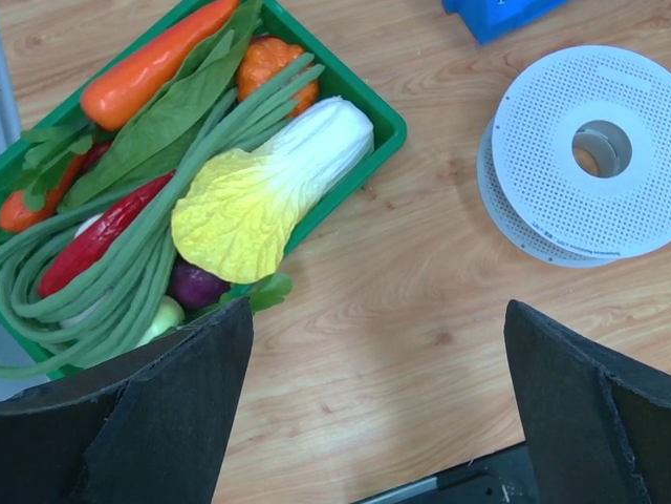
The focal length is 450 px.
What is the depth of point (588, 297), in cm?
45.0
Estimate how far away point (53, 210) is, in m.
0.417
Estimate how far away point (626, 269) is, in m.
0.455
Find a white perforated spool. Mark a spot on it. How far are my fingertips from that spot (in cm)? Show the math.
Where the fingertips would meet: pixel (377, 309), depth ≈ 14.9 cm
White perforated spool: pixel (612, 217), depth ≈ 39.4 cm
Forward = object depth − fingertip depth = 39.4 − 14.9 = 24.5 cm
Right of the fingertips ≈ 20.3 cm
Down from the fingertips ≈ -5.1 cm
Straight-line distance = √(forward² + right² + down²) = √(24.5² + 20.3² + (-5.1)²) = 32.2 cm
